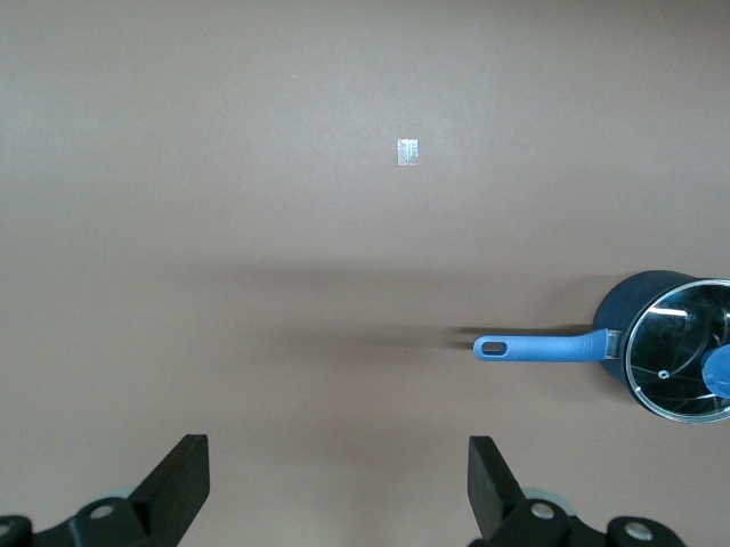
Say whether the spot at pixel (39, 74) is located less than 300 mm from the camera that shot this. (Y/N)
N.

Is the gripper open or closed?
It is open.

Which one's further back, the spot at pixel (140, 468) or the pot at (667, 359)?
spot at pixel (140, 468)

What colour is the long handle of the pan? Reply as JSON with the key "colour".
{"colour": "blue"}

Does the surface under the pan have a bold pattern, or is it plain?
Plain, with soft shadows

